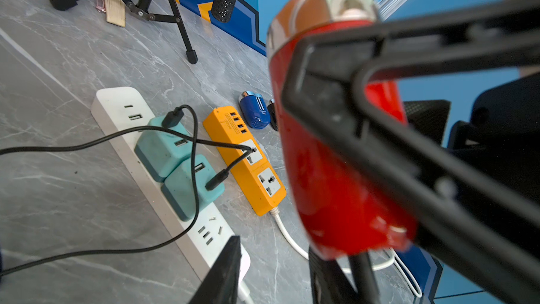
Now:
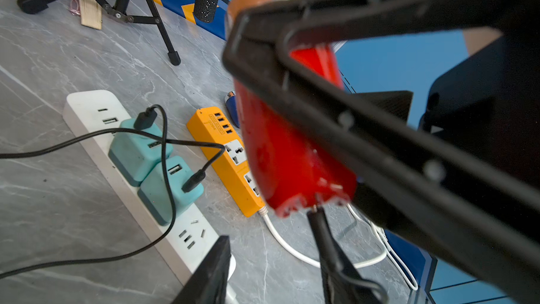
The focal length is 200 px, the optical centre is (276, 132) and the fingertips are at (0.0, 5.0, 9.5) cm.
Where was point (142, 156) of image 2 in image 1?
[169, 154]
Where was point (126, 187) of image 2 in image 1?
[149, 182]
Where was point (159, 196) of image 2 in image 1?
[183, 193]
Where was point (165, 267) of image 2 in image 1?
[184, 261]
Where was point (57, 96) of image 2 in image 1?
[85, 91]
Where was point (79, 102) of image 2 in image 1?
[107, 98]
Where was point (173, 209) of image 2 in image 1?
[196, 205]
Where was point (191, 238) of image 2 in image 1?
[209, 235]
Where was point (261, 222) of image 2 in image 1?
[272, 221]
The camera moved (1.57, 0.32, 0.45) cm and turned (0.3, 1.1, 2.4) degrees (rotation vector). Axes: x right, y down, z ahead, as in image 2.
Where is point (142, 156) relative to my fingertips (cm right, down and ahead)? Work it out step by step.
Match in image 1: (169, 154)
Lens distortion: small
With the camera's turn undone = (169, 154) rotated by (-0.3, -1.1, -2.4) degrees = (165, 160)
Parallax in x = 165 − 142 = 23 px
Pixels from centre = 165 − 276 = -111 px
Depth = (focal length × move right − pixels from centre × move ahead) / parallax = (200 × 1.57 − (-111) × 0.45) / 23 = (314 − (-49.95)) / 23 = 363.95 / 23 = 15.8 cm
Right of the camera = (x − centre x) × depth / focal length = (142 − 276) × 15.8 / 200 = -10.6 cm
Down from the camera = (y − centre y) × depth / focal length = (156 − 132) × 15.8 / 200 = 1.9 cm
Offset = (right, down, depth) − fingertips = (-10.6, 1.9, 15.8) − (0.0, 5.0, 9.5) = (-10.6, -3.1, 6.3) cm
Would the fingertips close on that exact spot? no
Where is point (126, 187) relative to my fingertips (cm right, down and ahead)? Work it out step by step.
Match in image 1: (149, 182)
Lens distortion: small
With the camera's turn undone = (149, 182) rotated by (-0.3, -1.1, -2.4) degrees = (146, 189)
Parallax in x = 146 − 126 = 20 px
Pixels from centre = 146 − 276 = -130 px
Depth = (focal length × move right − pixels from centre × move ahead) / parallax = (200 × 1.57 − (-130) × 0.45) / 20 = (314 − (-58.5)) / 20 = 372.5 / 20 = 18.6 cm
Right of the camera ≈ -14.0 cm
Down from the camera ≈ 4.8 cm
Offset = (right, down, depth) − fingertips = (-14.0, 4.8, 18.6) − (0.0, 5.0, 9.5) = (-14.0, -0.2, 9.1) cm
Would the fingertips close on that exact spot? no
